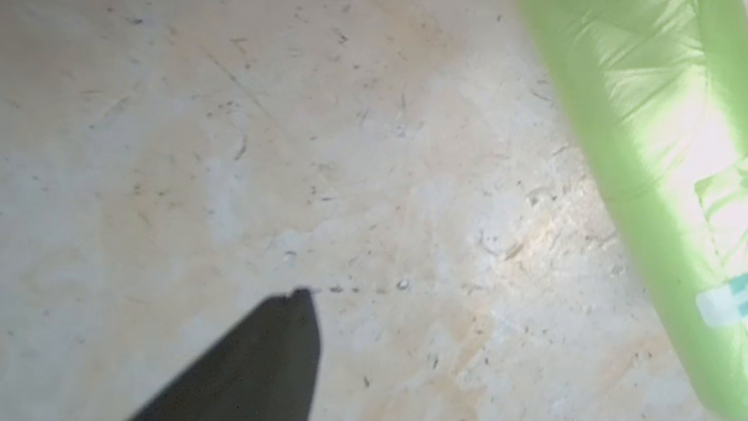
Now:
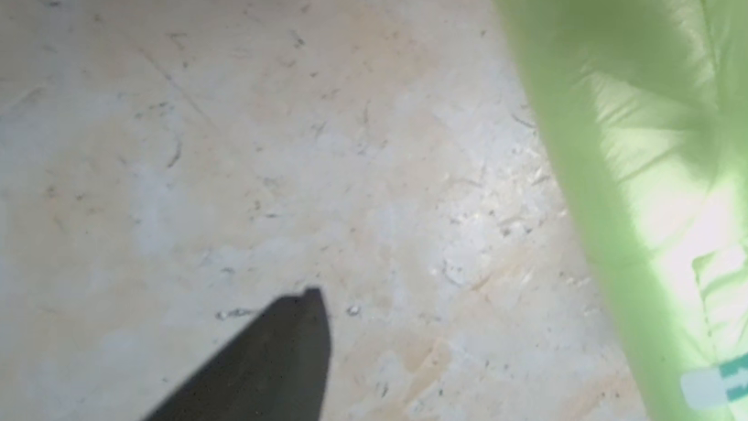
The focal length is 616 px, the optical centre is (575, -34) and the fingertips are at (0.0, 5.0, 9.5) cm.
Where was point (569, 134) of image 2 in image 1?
[576, 81]
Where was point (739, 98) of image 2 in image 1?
[719, 37]
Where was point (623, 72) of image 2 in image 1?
[616, 20]
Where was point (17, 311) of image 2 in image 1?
[110, 303]
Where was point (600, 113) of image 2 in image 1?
[601, 58]
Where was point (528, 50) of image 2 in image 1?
[537, 15]
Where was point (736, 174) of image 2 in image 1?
[723, 103]
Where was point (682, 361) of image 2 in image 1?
[695, 282]
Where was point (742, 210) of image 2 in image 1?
[732, 135]
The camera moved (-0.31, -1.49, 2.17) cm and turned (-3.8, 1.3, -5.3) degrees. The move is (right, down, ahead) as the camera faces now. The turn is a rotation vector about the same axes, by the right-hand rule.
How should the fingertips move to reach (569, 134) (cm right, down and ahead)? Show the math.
Same point in image 1: (576, 81)
Lens distortion: small
Without the rotation = (576, 81) rotated by (3.8, -1.3, 5.3) degrees = (553, 38)
Shift in y = 38 - 134 = -96 px
Pixels from centre = 38 - (-34) = 72 px
Depth = (focal length * move down - pixels from centre * move ahead) / shift = (616 * (-1.49) - 72 * 2.17) / (-96) = (-917.84 - 156.24) / (-96) = -1074.08 / (-96) = 11.2 cm
Right of the camera ~ -0.1 cm
Down from the camera ~ 2.8 cm
Offset = (right, down, depth) - fingertips = (-0.1, 2.8, 11.2) - (0.0, 5.0, 9.5) = (-0.1, -2.2, 1.7) cm
Between the fingers? no
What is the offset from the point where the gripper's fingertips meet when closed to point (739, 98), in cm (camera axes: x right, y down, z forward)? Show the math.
Same point in image 1: (719, 37)
Lens distortion: small
Without the rotation = (719, 37) rotated by (3.8, -1.3, 5.3) degrees = (698, 8)
Shift in y = 8 - 98 = -90 px
Pixels from centre = 8 - (-34) = 42 px
Depth = (focal length * move down - pixels from centre * move ahead) / shift = (616 * (-1.49) - 42 * 2.17) / (-90) = (-917.84 - 91.14) / (-90) = -1008.98 / (-90) = 11.2 cm
Right of the camera ~ 3.0 cm
Down from the camera ~ 2.2 cm
Offset = (right, down, depth) - fingertips = (3.0, 2.2, 11.2) - (0.0, 5.0, 9.5) = (3.0, -2.8, 1.7) cm
Between the fingers? no
